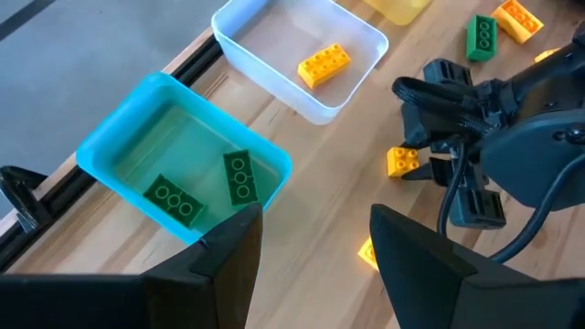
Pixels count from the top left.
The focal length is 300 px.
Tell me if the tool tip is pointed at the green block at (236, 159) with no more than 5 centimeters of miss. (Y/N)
N.

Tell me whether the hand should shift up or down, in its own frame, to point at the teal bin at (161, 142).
Down.

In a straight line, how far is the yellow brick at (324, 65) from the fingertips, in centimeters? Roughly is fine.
Around 32 centimeters.

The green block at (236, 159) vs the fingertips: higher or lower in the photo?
Higher.

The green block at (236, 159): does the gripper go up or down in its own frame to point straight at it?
Down.

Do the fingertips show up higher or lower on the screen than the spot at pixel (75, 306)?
Higher.

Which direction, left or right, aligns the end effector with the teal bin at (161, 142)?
Left.

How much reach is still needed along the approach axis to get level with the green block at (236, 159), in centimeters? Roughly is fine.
Around 23 centimeters.

